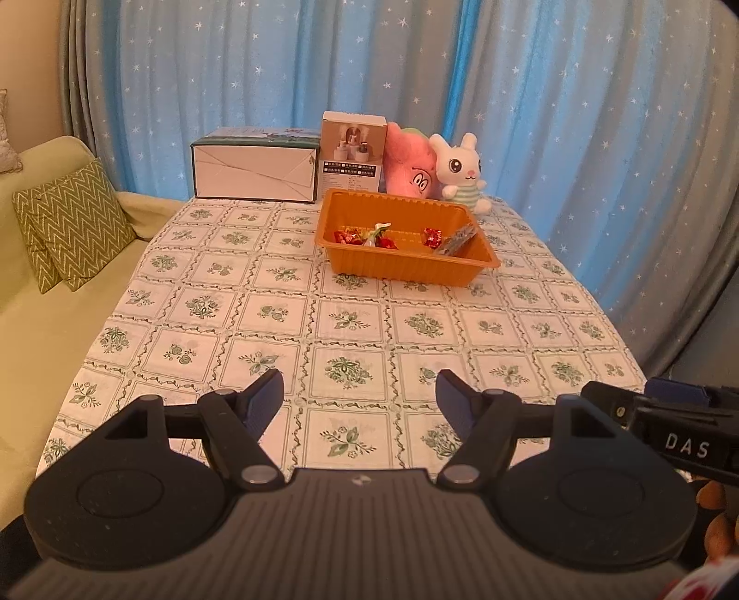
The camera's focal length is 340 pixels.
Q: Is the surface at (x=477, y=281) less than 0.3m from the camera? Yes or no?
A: No
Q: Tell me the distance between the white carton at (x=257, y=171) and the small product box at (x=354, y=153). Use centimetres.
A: approx 20.8cm
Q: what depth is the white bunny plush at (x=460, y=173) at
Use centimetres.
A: I'd estimate 68.8cm.
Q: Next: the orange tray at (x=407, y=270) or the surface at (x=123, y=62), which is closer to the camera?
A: The orange tray at (x=407, y=270), by the look of it.
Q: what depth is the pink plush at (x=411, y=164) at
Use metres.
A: Roughly 0.718m from the viewpoint.
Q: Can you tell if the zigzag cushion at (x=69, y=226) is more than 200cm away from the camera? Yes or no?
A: No
